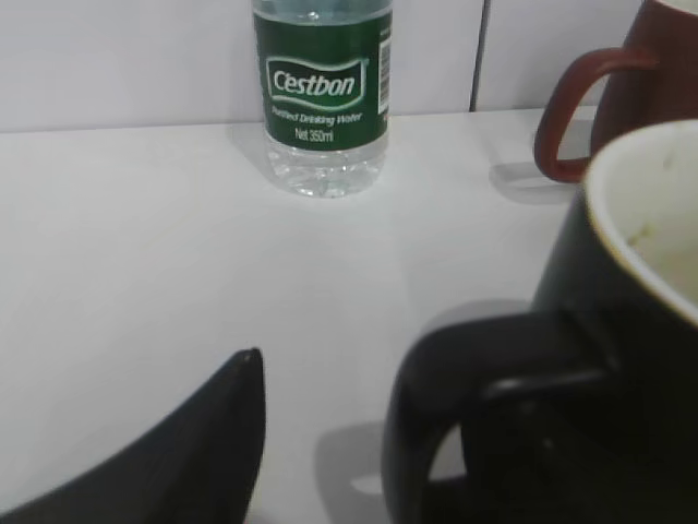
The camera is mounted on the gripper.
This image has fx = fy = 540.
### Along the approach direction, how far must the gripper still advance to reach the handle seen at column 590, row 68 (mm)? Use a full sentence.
The handle seen at column 590, row 68 lies ahead of the gripper tips, along the gripper axis, by 121 mm.

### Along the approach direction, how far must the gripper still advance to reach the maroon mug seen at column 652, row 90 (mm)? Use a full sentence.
The maroon mug seen at column 652, row 90 lies ahead of the gripper tips, along the gripper axis, by 123 mm.

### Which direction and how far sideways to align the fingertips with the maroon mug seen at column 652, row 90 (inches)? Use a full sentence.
The arm's lateral step to align the jaws with the maroon mug seen at column 652, row 90 is 4.6 in to the right.

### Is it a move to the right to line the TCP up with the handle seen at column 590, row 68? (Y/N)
Y.

